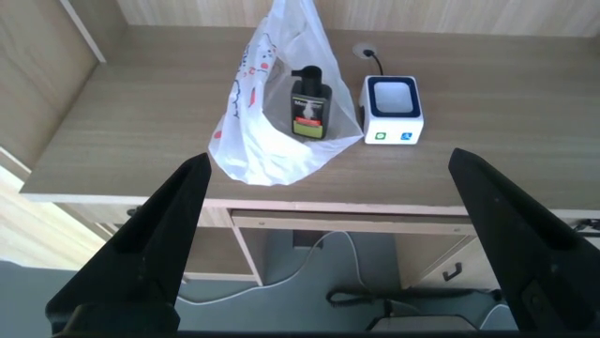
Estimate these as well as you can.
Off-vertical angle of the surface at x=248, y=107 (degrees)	35°
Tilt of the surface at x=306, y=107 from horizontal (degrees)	89°
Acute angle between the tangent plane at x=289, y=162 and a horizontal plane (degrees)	82°
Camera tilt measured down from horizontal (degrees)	55°
